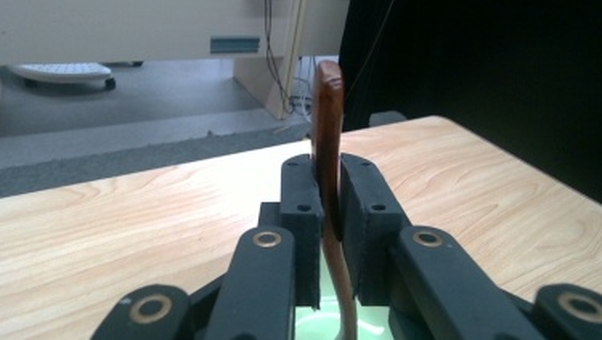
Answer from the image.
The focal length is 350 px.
(1) Quick one: depth of the spot at <170, 74>?
Solution: It's about 193.9 cm away.
(2) please estimate depth for the green bowl seen at <313, 334>
Solution: Depth: 20.9 cm.
(3) Which is farther away in this picture, the spot at <29, 329> or the spot at <525, 214>?
Solution: The spot at <525, 214> lies farther out.
